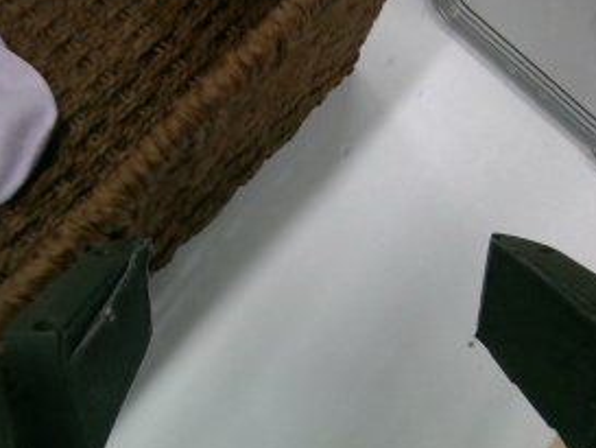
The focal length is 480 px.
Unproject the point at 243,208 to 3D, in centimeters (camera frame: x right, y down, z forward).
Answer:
(-2.5, -0.7, 21.8)

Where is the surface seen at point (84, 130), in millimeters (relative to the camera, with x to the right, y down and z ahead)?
(-97, -43, 210)

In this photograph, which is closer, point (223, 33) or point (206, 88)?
point (206, 88)

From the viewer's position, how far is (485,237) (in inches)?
9.22

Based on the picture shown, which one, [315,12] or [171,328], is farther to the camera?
[171,328]

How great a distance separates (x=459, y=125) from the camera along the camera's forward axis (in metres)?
0.243

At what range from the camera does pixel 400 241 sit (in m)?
0.227

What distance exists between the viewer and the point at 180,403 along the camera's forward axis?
198 millimetres

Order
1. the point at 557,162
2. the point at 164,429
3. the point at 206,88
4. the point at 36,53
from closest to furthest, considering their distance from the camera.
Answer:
the point at 206,88
the point at 164,429
the point at 36,53
the point at 557,162

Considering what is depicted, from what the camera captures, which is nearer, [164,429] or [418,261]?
[164,429]

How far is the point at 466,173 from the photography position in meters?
0.239

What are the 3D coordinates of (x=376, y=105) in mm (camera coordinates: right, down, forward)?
(39, -58, 239)

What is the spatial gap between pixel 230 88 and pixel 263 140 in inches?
3.46

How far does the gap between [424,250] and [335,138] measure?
2.69 inches

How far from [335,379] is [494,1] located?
0.701 feet

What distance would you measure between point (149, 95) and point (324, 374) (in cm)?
15.1

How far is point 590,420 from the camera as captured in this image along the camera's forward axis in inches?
2.37

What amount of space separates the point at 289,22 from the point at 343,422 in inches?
6.56

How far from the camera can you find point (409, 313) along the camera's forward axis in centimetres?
22.1

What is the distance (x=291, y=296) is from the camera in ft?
0.703

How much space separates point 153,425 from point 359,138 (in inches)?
6.30

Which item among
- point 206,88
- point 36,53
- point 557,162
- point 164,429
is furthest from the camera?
point 557,162

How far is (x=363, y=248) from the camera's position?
8.81 inches
